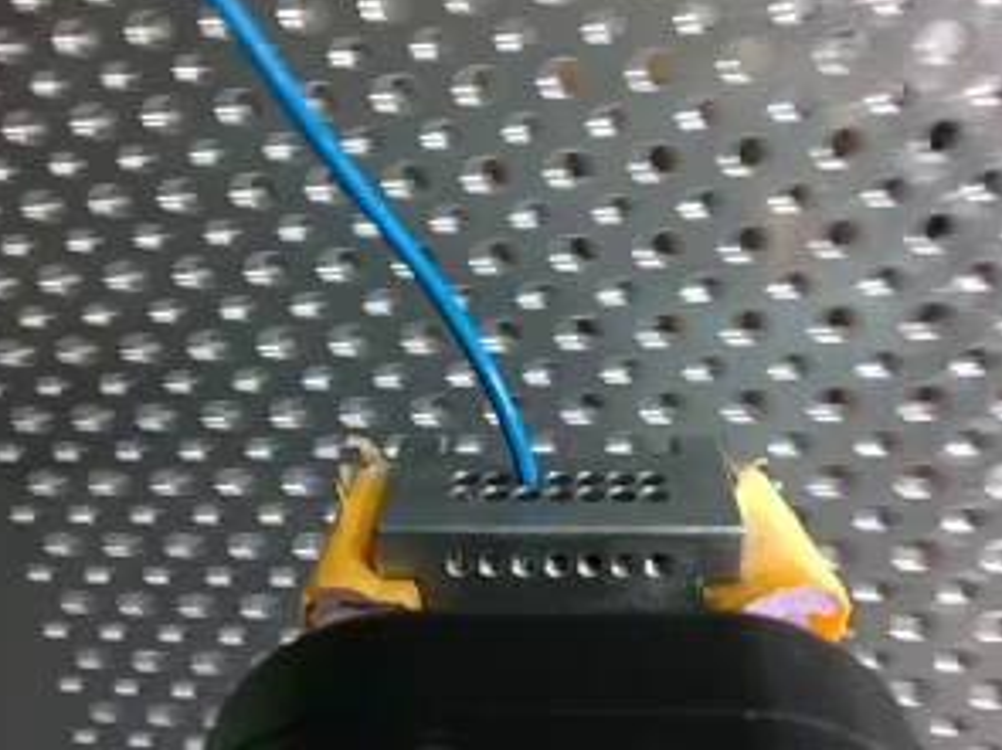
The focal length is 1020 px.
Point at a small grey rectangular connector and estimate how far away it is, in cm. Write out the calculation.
Pixel: (613, 537)
Endpoints: (378, 524), (742, 524)
Span in pixels = 742 - 378 = 364 px
Physical span ~ 4.3 cm
Distance = focal length * physical span / span in pixels = 1020 * 4.3 / 364 = 12.0 cm
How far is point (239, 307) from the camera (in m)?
0.27
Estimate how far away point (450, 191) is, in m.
0.24
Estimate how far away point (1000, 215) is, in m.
0.22
